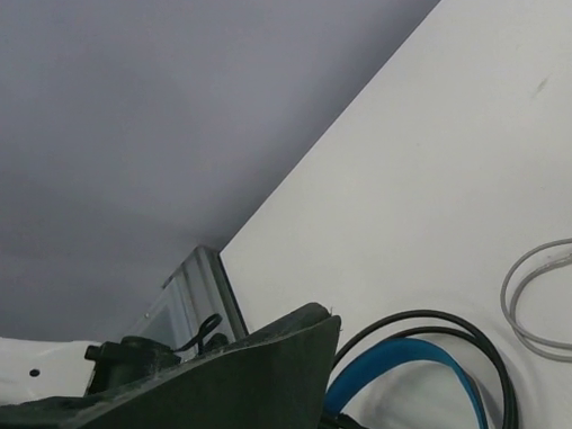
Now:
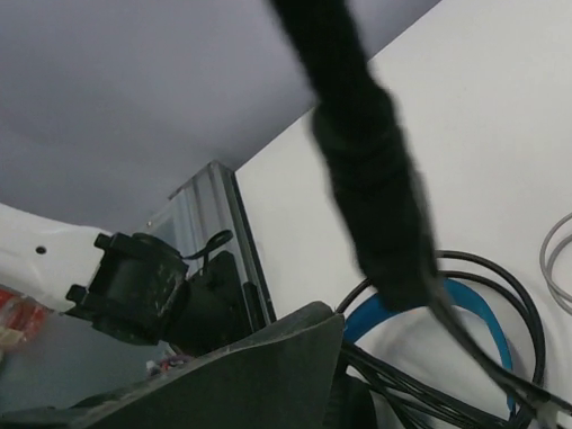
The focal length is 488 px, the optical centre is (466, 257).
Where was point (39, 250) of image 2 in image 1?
[33, 373]
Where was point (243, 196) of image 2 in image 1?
[230, 276]
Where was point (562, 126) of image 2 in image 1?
[509, 169]
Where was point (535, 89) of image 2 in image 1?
[480, 136]
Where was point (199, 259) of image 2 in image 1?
[193, 347]
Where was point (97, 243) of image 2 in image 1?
[87, 356]
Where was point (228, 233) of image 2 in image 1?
[217, 316]
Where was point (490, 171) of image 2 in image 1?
[448, 222]
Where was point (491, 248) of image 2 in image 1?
[457, 298]
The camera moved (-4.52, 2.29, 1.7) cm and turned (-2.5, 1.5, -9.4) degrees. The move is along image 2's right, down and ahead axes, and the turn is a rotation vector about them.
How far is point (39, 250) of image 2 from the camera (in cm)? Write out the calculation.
Same point in image 1: (33, 373)
Lens distortion: too large to triangulate
Estimated depth ≈ 36.8 cm
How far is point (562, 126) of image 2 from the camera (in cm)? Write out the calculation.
Same point in image 1: (509, 169)
Lens distortion: small
With the camera's turn undone = (509, 169) rotated by (2.5, -1.5, 9.4) degrees = (512, 154)
Disparity in x = 512 − 562 = -50 px
Pixels from centre = 512 − 466 = 46 px
Depth = (focal length × move right − pixels from centre × move ahead) / disparity = (488 × (-4.52) − 46 × 1.7) / (-50) = (-2205.76 − 78.2) / (-50) = -2283.96 / (-50) = 45.7 cm
